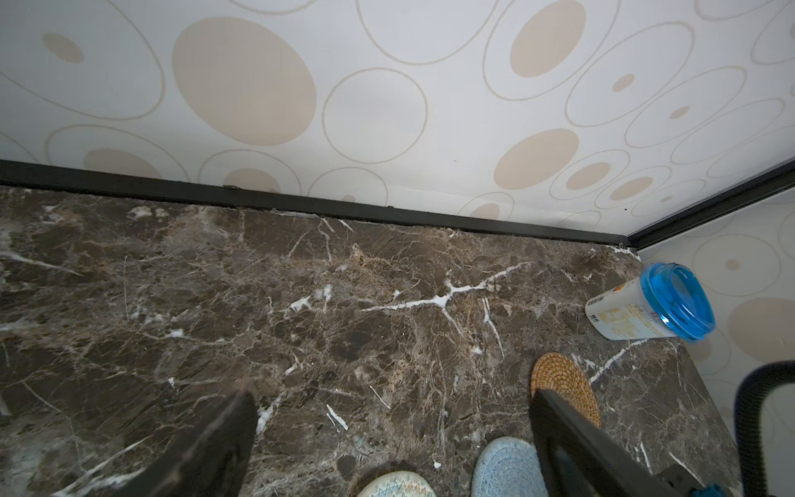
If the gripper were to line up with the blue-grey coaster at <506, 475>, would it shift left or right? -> Going by the photo, right.
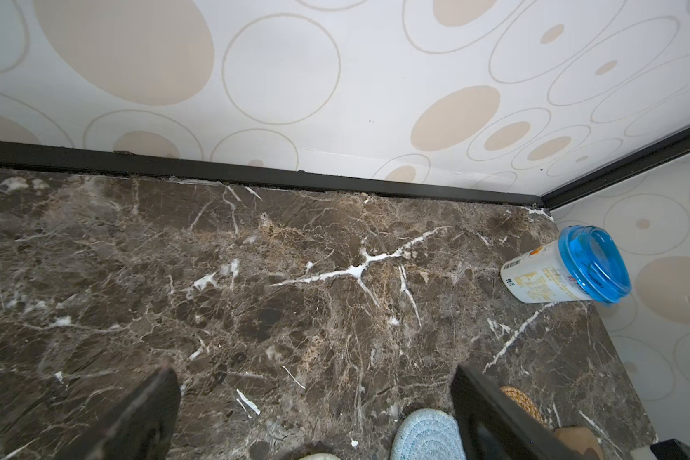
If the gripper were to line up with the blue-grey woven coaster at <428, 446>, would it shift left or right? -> Going by the photo, right.
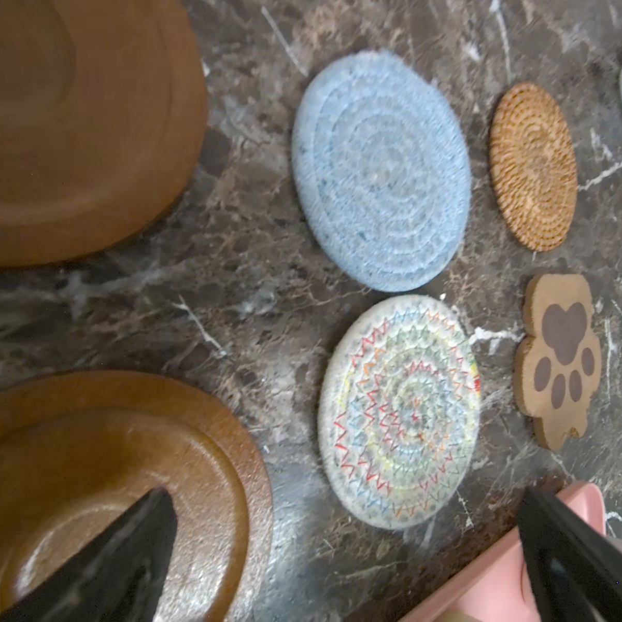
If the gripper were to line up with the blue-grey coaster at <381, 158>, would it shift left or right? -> Going by the photo, right.
